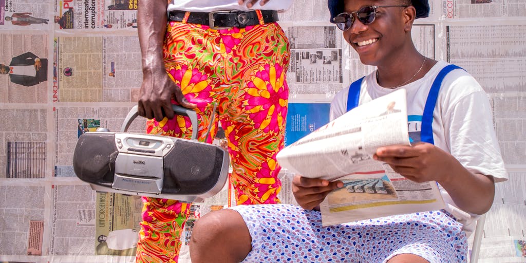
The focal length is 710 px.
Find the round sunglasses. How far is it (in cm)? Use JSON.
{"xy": [361, 16], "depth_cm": 175.0}
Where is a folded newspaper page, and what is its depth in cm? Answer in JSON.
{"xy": [359, 165], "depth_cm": 140.7}
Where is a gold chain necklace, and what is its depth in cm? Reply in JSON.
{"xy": [408, 80], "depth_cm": 177.7}
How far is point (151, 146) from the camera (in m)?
1.76
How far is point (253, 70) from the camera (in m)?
1.88
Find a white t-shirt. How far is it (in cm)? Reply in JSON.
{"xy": [448, 124], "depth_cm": 163.5}
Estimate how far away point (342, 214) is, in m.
1.59
